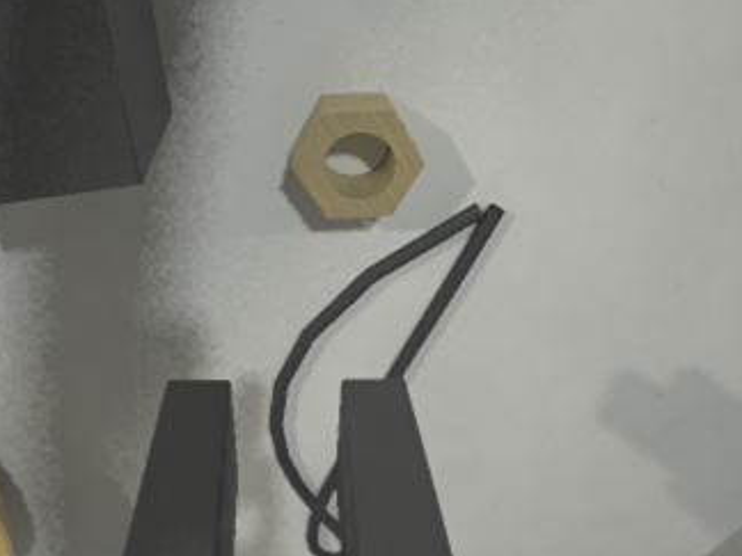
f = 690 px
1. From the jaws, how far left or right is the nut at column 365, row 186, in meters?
right: 0.024
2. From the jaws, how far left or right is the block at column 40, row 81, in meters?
left: 0.053
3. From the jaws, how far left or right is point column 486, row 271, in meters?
right: 0.068
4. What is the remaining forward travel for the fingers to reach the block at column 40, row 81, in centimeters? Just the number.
6.3
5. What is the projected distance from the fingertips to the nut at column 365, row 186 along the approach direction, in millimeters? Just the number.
104
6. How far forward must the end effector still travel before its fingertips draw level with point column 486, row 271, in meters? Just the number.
0.113
